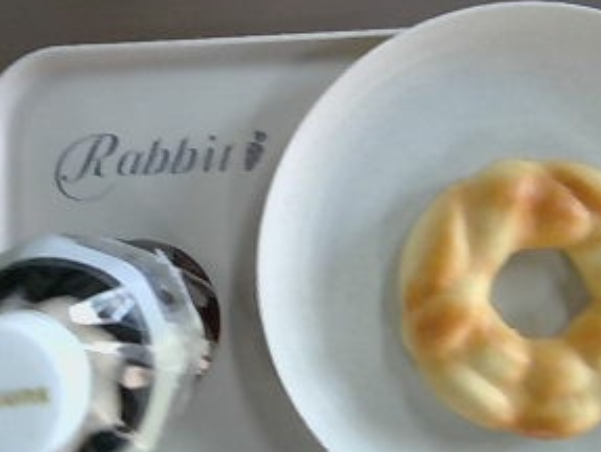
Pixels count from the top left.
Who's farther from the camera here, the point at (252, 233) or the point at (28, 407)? The point at (252, 233).
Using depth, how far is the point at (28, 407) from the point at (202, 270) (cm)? 15.8 cm.
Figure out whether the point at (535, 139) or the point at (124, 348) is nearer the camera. The point at (124, 348).
